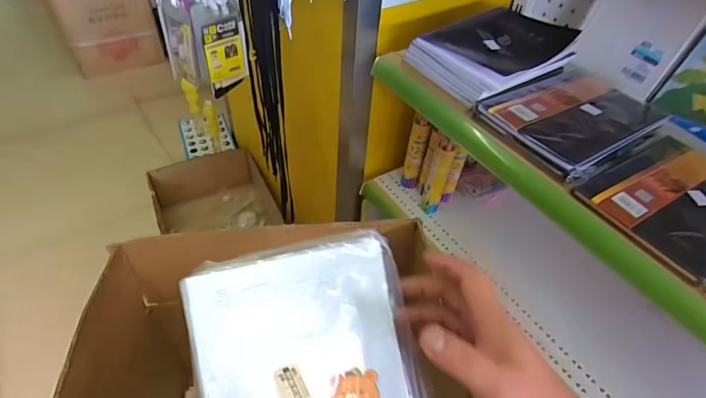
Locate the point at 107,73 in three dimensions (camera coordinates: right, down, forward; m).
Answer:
(-1.069, -0.546, 1.860)

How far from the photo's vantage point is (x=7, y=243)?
125.6 centimetres

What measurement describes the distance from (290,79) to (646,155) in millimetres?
718

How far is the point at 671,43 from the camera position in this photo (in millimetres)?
587

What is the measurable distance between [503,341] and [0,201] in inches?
66.08

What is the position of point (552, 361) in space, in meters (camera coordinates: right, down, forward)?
(0.309, 0.251, 0.635)

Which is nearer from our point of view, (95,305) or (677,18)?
(95,305)

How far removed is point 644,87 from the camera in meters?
0.623

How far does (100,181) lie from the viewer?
1.194 meters

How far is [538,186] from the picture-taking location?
1.639 ft

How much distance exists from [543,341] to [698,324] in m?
0.312

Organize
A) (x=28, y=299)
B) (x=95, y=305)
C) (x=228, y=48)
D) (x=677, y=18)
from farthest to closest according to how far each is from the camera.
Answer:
(x=28, y=299) → (x=228, y=48) → (x=677, y=18) → (x=95, y=305)

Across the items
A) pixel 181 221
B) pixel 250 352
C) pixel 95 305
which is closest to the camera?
pixel 250 352

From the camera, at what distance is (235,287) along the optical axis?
0.264 m

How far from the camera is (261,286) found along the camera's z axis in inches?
10.55

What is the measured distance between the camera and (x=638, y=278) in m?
0.405

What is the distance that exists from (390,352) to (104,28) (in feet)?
6.655

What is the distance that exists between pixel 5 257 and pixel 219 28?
1.022m

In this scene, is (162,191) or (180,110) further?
(180,110)

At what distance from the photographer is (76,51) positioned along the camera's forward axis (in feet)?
5.941

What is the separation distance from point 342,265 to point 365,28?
47.6 centimetres

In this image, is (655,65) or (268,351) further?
(655,65)

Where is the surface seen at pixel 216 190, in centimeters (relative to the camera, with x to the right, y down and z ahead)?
(-44.2, -2.7, 136.6)
